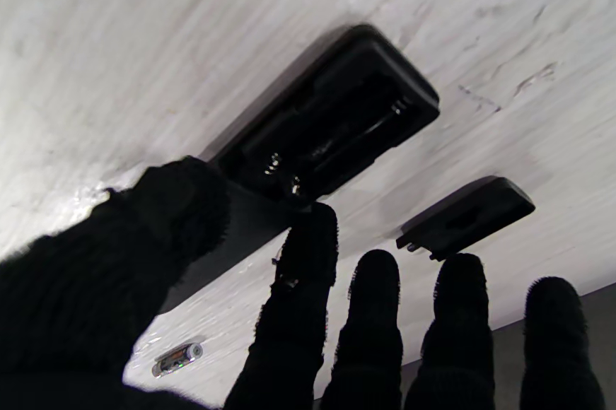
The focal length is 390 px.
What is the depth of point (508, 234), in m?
0.214
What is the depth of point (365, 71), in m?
0.094
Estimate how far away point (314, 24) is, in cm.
8.9
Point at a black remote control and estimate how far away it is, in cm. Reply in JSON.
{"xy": [325, 130], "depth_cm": 10.6}
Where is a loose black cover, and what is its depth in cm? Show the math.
Pixel: (465, 215)
Edge pixels: (406, 248), (519, 188)
Apparent span = sqrt((519 - 406)^2 + (248 - 188)^2) = 128 px
True span: about 6.0 cm
Depth = focal length * true span / apparent span = 390 * 6.0 / 128 = 18.3 cm
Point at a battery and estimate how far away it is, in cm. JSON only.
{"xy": [177, 357], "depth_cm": 25.4}
